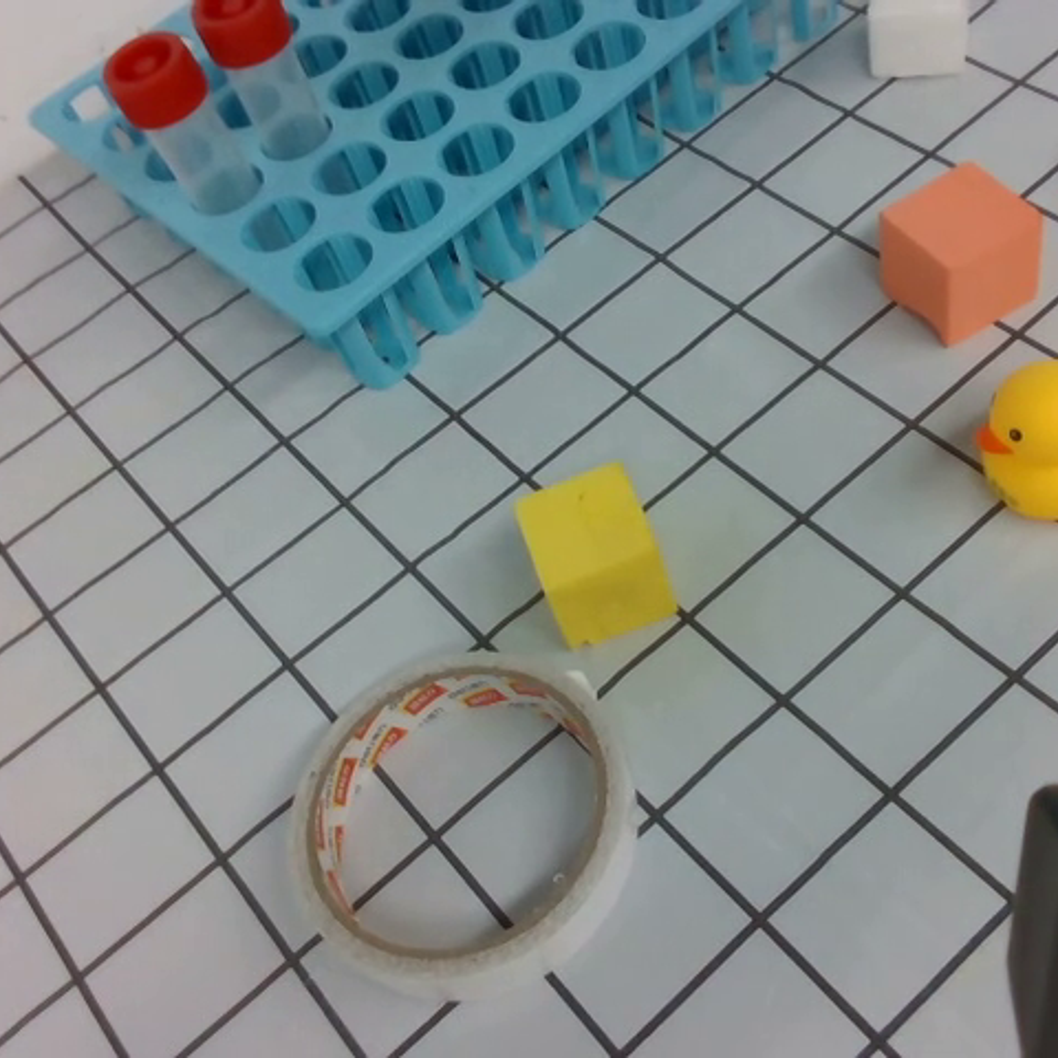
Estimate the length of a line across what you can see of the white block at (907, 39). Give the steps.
Actual size ≈ 3.6 cm
Endpoints: (869, 39), (966, 39)
Apparent size = 966 − 869 = 97 px
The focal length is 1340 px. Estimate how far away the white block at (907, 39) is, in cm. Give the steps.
Distance = focal length × actual size / apparent size = 1340 × 3.6 / 97 = 49.7 cm
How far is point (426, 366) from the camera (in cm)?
47.7
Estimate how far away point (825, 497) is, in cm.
41.1
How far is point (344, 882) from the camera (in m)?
0.364
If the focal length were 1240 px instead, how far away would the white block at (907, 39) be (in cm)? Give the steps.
Distance = focal length × actual size / apparent size = 1240 × 3.6 / 97 = 46.0 cm
